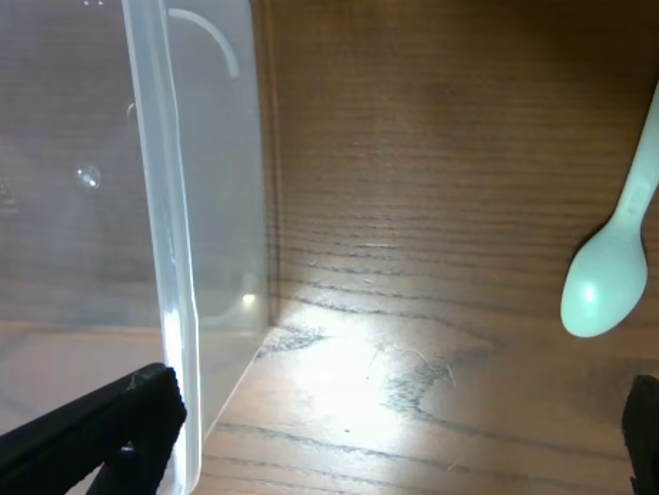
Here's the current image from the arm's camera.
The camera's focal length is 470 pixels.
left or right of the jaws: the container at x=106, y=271 The answer is left.
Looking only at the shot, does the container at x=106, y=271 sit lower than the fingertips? No.
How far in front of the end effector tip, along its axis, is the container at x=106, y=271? Approx. 130 millimeters.
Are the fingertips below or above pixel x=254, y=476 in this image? The fingertips appear above pixel x=254, y=476 in the image.
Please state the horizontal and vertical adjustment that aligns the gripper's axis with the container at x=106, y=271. You'd move 146 millimeters to the left and 39 millimeters down.
